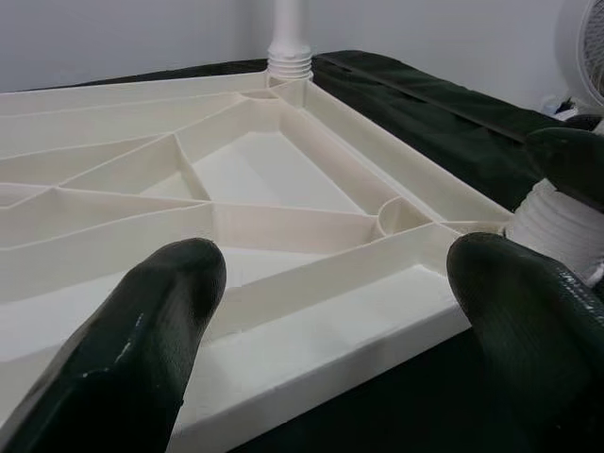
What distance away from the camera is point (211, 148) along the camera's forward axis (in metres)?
0.316

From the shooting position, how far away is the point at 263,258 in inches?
8.72

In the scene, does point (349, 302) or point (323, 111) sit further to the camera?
point (323, 111)

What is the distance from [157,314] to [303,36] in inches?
14.46

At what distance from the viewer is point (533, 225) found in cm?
20.5

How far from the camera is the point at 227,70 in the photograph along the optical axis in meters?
0.482

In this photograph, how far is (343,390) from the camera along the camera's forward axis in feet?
0.541

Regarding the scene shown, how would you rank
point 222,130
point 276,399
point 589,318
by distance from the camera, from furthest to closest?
point 222,130 > point 276,399 > point 589,318

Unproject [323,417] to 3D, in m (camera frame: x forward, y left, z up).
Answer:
(0.156, -0.007, -0.079)

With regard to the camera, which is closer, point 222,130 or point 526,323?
point 526,323

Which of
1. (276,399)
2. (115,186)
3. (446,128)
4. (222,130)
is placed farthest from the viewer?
(446,128)

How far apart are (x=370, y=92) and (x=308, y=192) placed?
277 millimetres

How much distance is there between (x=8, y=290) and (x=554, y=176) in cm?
27.1

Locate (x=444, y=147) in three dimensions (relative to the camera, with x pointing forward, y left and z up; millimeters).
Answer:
(375, -137, 77)

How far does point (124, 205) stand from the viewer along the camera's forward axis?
21.3 centimetres

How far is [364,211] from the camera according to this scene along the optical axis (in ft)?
0.870

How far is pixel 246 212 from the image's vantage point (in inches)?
8.72

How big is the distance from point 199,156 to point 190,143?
0.012 m

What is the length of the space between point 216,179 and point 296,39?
0.182 m

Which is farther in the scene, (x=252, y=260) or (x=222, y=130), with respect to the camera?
(x=222, y=130)

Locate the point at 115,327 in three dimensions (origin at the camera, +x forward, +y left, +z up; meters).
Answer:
(0.060, 0.030, -0.016)

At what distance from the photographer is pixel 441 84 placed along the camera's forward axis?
0.549 m

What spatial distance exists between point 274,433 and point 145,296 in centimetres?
10.9
